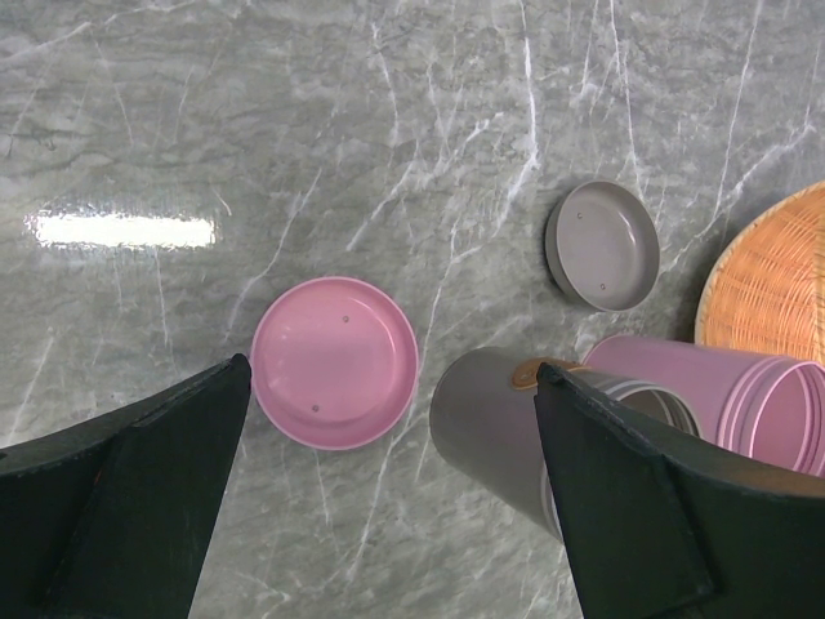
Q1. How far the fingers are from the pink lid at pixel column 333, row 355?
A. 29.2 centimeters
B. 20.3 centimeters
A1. B.

